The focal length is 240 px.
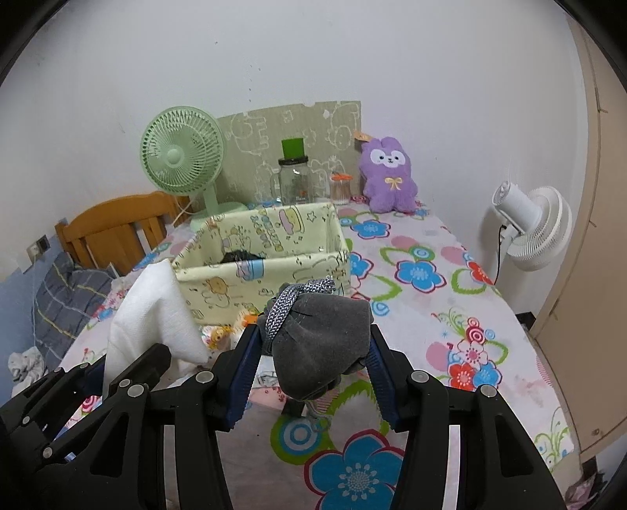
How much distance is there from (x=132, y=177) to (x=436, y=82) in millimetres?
1035

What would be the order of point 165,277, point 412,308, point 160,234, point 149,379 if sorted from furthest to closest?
point 160,234 → point 412,308 → point 165,277 → point 149,379

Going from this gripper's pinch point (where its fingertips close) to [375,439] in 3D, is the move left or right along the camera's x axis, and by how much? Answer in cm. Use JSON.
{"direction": "right", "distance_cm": 5.3}

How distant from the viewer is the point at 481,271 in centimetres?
33.1

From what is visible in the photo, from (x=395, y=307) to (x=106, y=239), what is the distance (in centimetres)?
111.3

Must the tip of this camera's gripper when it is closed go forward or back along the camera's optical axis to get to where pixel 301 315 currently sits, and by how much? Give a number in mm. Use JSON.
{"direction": "back", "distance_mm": 22}

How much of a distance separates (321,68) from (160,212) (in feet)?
2.211

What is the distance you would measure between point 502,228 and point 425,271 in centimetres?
45.9

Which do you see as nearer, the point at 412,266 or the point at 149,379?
the point at 149,379

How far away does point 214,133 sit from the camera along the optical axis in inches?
16.56

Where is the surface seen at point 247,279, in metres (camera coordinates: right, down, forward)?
(-0.063, 0.010, 0.229)

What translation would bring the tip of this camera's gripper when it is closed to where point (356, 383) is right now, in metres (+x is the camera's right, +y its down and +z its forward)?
(0.042, 0.074, 0.082)

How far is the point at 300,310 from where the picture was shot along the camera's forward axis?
10.8 cm

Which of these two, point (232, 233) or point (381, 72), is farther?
point (381, 72)

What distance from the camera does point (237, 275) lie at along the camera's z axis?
8.90 inches

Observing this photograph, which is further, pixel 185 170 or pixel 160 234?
pixel 160 234

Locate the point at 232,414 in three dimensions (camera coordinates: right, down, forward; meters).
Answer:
(-0.026, 0.047, 0.065)

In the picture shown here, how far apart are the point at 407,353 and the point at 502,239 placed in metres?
0.600

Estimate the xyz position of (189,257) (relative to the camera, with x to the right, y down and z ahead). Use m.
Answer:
(-0.151, -0.014, 0.272)

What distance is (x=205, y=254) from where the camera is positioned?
12.35 inches

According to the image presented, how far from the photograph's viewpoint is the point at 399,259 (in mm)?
380

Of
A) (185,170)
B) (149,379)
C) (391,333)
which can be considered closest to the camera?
(149,379)

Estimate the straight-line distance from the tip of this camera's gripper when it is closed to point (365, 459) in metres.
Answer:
0.126

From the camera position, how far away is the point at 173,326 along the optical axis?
12.7 centimetres

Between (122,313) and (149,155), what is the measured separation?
1.599ft

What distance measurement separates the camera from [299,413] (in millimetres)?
189

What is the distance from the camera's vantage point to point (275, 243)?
14.45 inches
